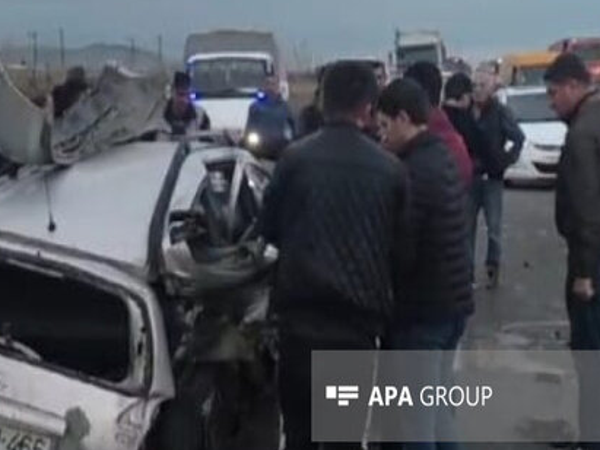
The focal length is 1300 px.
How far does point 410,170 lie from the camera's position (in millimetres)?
5109

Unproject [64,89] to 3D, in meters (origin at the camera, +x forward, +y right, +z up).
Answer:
(9.33, -1.71, 0.98)

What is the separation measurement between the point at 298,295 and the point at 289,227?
25 centimetres

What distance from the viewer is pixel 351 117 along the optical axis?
473 cm

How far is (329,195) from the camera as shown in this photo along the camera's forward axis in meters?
4.65

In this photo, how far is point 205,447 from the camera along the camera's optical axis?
5.62 meters

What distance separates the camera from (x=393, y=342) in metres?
5.21

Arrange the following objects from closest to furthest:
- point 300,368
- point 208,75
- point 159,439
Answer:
point 300,368, point 159,439, point 208,75

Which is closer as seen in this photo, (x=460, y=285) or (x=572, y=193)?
(x=460, y=285)

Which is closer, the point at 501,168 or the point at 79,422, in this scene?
the point at 79,422

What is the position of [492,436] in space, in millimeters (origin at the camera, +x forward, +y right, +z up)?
(7022, 1027, -1129)

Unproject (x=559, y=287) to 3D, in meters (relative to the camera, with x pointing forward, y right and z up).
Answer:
(11.37, 2.23, -0.54)

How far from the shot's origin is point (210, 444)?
570cm

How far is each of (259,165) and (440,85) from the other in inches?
48.6

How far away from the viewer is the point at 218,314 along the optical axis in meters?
6.07

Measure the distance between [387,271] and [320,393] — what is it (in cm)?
51

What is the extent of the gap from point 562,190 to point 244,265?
154cm

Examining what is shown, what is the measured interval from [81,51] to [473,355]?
10.8 ft

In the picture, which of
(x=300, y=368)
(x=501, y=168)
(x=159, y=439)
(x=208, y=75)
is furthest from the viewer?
(x=208, y=75)

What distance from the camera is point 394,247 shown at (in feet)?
16.0

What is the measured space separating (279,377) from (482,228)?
10.1m

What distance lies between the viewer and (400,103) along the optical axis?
5235mm

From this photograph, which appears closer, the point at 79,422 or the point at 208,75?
the point at 79,422
